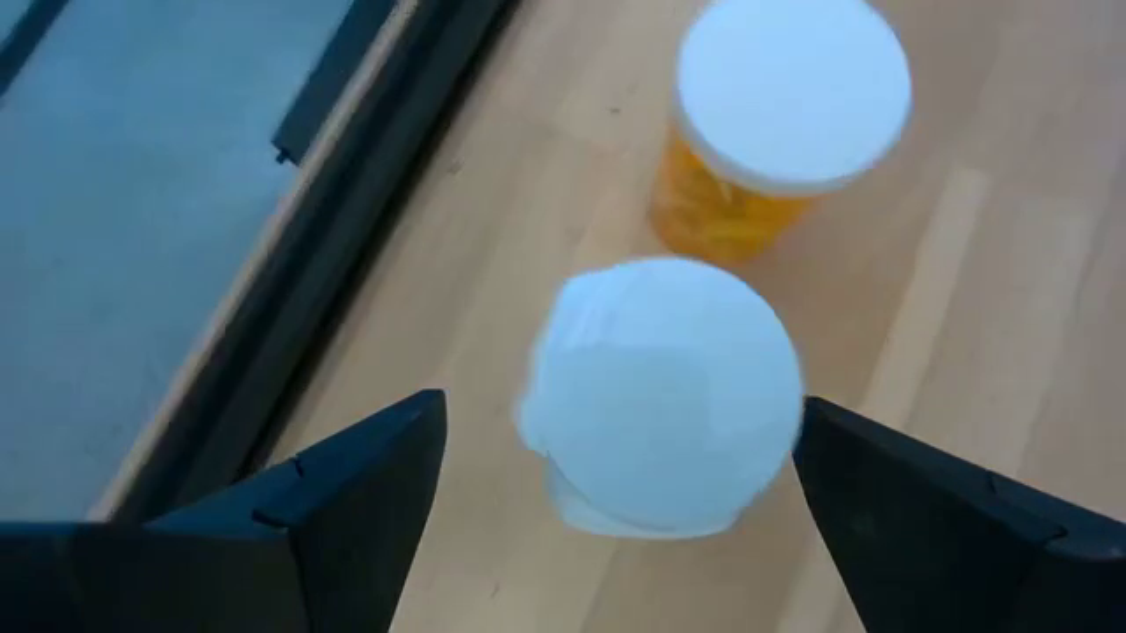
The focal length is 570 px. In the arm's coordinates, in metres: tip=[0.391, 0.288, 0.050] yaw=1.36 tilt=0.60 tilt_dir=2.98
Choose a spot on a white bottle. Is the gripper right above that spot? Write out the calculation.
White bottle: at (660, 396)
Going straight down, the gripper lands at: (620, 420)
Gap right in the picture ≈ 0.005 m
Gap up in the picture ≈ 0.001 m
Picture right, in the arm's axes = (cos(yaw), sin(yaw)) = (cos(1.36), sin(1.36)) = (0.209, 0.978)
Picture up, in the arm's axes = (-sin(yaw), cos(yaw)) = (-0.978, 0.209)
Move = gap right · picture right + gap up · picture up = 0.005 · (0.209, 0.978) + 0.001 · (-0.978, 0.209) = (0.000, 0.005) m
Target = tip + move = (0.391, 0.288) + (0.000, 0.005) = (0.391, 0.293) m
Length of the move = √(0.000² + 0.005²) = 0.005 m
Lined up (within 0.02 m)? 0.005 < 0.02, so yes
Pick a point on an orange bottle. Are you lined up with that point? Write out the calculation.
Orange bottle: at (775, 123)
Going straight down, the gripper lands at: (620, 420)
Gap right in the picture ≈ 0.030 m
Gap up in the picture ≈ 0.056 m
Picture right, in the arm's axes = (cos(yaw), sin(yaw)) = (cos(1.36), sin(1.36)) = (0.209, 0.978)
Picture up, in the arm's axes = (-sin(yaw), cos(yaw)) = (-0.978, 0.209)
Move = gap right · picture right + gap up · picture up = 0.030 · (0.209, 0.978) + 0.056 · (-0.978, 0.209) = (-0.048, 0.041) m
Target = tip + move = (0.391, 0.288) + (-0.048, 0.041) = (0.343, 0.329) m
Length of the move = √((-0.048)² + 0.041²) = 0.063 m
Lined up (within 0.02 m)? 0.063 ≥ 0.02, so no
